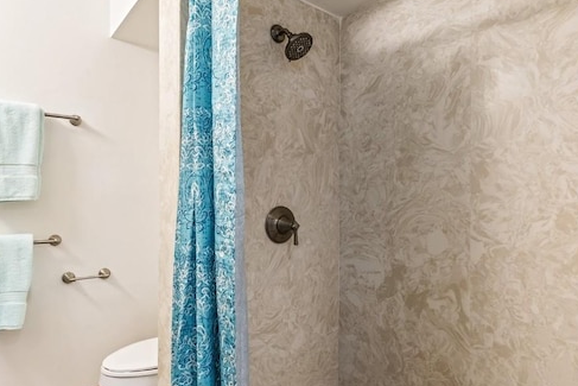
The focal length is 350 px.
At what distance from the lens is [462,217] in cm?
128

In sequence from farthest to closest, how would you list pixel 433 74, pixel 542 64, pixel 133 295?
1. pixel 133 295
2. pixel 433 74
3. pixel 542 64

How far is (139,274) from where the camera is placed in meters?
2.10

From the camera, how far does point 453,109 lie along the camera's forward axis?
4.33ft

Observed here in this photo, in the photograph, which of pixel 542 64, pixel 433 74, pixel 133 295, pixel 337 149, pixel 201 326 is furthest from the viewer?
pixel 133 295

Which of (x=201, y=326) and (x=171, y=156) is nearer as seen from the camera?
(x=201, y=326)

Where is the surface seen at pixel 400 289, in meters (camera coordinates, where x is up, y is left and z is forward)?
(-0.41, -0.47, 1.44)

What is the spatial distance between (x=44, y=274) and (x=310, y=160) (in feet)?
4.93

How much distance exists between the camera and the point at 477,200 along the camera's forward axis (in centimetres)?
124

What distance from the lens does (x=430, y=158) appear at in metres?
1.38

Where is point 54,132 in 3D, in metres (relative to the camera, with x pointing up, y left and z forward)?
(0.32, 1.24, 1.85)

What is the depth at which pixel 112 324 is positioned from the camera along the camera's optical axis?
1.99m

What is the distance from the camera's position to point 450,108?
133cm

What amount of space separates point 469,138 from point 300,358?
1.15 meters

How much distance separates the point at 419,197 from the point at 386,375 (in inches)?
30.8

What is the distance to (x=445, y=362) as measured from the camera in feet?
4.19

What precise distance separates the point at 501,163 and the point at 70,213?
205cm

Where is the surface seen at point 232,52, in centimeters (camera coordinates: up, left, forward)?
(35, 14, 90)

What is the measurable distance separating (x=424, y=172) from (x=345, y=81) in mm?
627

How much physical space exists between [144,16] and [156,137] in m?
0.68

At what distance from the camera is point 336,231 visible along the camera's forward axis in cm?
170

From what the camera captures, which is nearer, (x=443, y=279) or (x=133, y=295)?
(x=443, y=279)

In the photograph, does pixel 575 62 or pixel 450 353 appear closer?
pixel 575 62
